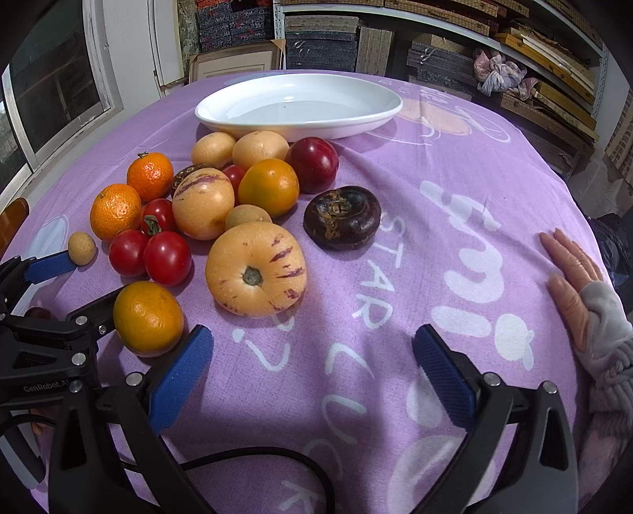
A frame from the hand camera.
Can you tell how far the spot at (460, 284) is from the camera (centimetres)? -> 13
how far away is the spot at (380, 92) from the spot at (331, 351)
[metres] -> 0.34
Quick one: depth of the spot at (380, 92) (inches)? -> 11
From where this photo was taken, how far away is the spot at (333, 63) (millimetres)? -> 1002
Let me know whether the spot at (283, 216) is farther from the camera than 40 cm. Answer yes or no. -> No.
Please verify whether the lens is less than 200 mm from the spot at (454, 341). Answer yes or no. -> Yes.
